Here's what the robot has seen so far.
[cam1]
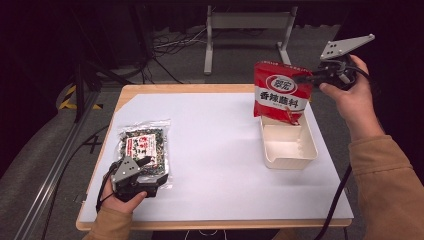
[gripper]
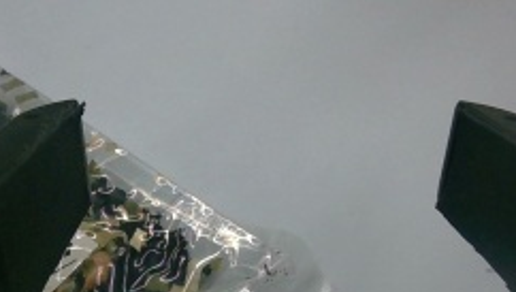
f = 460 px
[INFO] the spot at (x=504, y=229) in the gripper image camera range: 0.085 meters
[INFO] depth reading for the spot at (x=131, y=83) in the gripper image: 0.231 meters
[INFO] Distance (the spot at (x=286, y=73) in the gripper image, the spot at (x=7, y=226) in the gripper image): 0.191 meters
